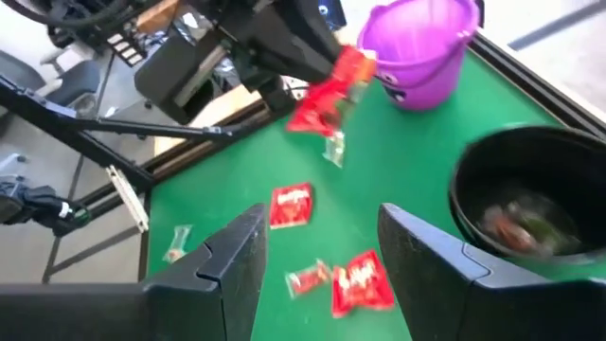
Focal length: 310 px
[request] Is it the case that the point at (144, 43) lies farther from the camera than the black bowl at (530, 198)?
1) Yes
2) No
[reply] 1
